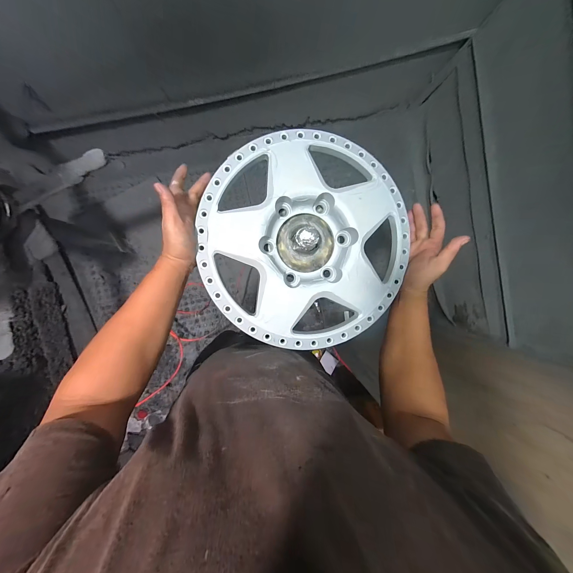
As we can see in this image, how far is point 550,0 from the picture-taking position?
0.71 metres

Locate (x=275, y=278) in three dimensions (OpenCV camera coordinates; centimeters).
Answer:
(-1.8, -1.3, 40.3)

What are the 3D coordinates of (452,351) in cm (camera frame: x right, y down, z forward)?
(91.4, 35.9, 132.5)

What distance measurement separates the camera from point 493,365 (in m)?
1.06

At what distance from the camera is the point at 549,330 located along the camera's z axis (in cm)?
84.0

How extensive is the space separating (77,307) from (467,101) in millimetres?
2124

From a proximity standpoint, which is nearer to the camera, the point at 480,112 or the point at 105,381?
the point at 105,381

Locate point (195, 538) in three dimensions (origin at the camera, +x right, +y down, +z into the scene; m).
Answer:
(-0.059, 0.164, 0.157)

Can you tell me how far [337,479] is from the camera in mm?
194

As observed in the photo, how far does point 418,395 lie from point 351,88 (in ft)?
4.99

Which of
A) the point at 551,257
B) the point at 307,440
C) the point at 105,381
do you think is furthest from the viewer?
the point at 551,257

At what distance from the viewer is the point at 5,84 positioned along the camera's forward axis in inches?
32.15

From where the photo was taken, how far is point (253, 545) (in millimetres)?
157

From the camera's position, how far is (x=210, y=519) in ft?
0.55

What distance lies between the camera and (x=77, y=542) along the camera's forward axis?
15.2 cm

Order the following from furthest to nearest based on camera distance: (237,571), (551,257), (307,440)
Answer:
(551,257) > (307,440) > (237,571)

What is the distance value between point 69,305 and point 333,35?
173.2cm

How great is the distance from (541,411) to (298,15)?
1598mm

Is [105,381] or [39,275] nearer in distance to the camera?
[105,381]

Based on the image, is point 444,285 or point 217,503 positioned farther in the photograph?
point 444,285

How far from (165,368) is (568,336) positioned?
5.684 ft

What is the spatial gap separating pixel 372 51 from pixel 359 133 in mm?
488

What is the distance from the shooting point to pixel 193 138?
1.25 metres
